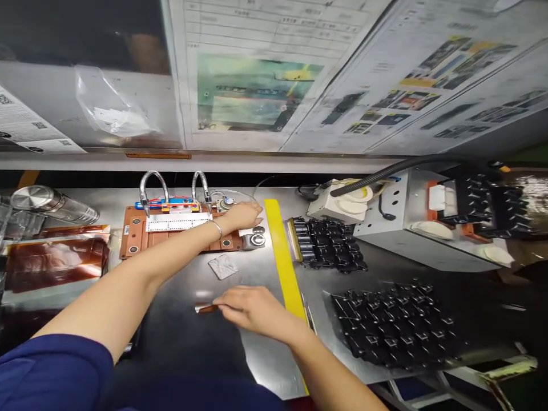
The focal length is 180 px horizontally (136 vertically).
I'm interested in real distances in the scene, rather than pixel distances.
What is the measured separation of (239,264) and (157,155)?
45.2 cm

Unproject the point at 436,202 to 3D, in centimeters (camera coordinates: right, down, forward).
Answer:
(41.0, -1.2, 61.7)

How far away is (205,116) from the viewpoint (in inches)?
10.78

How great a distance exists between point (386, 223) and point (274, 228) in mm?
310

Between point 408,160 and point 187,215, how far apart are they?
626 millimetres

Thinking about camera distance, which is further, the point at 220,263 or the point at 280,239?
the point at 280,239

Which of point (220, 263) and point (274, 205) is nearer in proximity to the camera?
point (220, 263)

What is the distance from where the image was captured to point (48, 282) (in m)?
0.322

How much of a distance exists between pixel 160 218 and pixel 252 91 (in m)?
0.407

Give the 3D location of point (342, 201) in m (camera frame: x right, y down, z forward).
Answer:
(0.200, -0.016, 0.636)

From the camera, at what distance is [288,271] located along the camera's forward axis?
581 mm

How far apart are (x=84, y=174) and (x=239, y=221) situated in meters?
1.677

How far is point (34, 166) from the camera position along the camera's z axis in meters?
0.353

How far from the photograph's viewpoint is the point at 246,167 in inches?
22.69

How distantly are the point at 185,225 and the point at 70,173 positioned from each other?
5.219 ft

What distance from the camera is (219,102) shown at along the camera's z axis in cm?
25.7

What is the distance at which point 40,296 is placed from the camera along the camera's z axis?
0.899ft

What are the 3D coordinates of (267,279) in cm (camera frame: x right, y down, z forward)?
(-2.3, 28.8, 54.5)

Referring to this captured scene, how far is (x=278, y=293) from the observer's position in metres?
0.544

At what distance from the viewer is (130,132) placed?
0.227 meters
